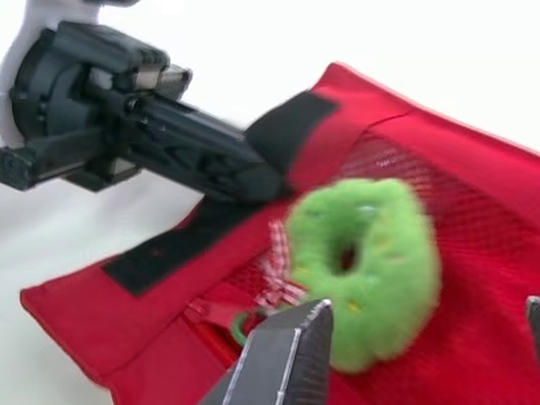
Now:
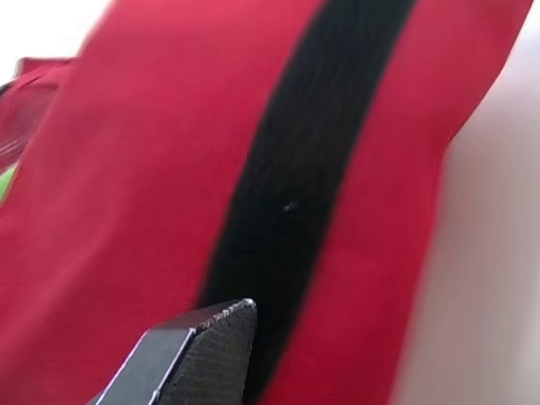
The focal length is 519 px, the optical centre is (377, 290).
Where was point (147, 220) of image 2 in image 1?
out of view
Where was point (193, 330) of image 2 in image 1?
on the gripper
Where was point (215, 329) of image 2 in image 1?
on the gripper
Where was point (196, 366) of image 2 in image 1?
on the gripper
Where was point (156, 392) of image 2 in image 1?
on the gripper
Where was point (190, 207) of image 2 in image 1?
out of view
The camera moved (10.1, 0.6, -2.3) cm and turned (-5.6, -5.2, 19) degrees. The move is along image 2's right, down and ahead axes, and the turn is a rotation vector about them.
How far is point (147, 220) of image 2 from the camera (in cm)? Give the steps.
In image 1: out of view, so can't triangulate
Depth by eye ≈ 11.6 cm
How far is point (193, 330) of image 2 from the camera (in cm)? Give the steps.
In image 1: it moves with the camera, so can't triangulate
Depth by eye ≈ 7.5 cm
